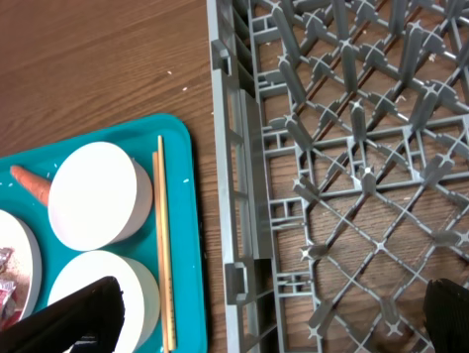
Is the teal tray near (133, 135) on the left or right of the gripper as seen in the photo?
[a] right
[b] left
b
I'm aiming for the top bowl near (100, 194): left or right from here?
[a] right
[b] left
b
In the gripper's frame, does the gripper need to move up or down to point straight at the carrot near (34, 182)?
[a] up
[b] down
b
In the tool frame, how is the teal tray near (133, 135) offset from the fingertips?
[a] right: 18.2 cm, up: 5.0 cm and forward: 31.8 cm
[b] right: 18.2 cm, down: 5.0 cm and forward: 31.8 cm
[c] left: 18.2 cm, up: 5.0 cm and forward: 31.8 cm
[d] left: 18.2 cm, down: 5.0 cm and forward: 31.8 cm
d
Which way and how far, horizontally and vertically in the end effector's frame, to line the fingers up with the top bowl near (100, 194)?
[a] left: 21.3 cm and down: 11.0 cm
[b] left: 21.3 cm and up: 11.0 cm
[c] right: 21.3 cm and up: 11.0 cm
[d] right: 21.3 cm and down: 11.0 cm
a
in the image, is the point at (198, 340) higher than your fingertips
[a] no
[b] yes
a
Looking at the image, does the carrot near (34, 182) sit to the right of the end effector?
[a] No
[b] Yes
a
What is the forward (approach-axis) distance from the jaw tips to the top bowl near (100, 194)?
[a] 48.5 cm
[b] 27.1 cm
b
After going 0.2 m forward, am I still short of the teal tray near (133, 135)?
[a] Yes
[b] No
a
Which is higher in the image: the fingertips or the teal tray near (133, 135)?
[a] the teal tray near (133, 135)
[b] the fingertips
a
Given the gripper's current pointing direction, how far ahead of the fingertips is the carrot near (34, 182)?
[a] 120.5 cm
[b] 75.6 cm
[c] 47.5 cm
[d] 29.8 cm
d
